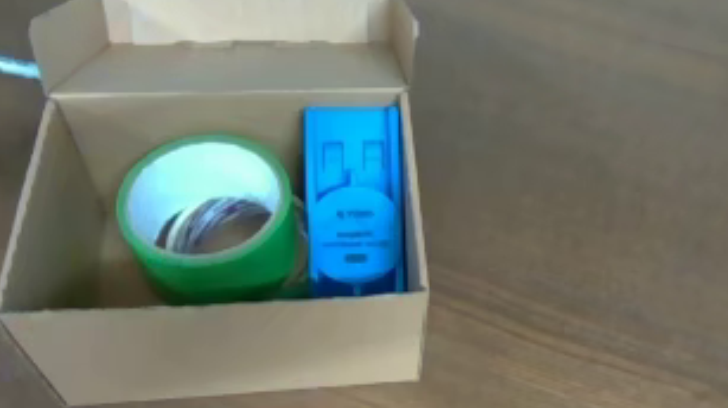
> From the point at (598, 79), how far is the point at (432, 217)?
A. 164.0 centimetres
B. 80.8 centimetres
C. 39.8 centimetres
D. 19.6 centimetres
D
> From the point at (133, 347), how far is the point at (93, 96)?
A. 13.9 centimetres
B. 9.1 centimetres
A
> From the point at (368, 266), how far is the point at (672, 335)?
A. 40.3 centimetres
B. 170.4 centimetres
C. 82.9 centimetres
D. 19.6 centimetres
D
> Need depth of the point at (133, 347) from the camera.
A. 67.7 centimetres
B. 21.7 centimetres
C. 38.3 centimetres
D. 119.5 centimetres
C
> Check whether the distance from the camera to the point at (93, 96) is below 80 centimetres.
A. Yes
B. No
A
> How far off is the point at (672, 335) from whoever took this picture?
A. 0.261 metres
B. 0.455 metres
B
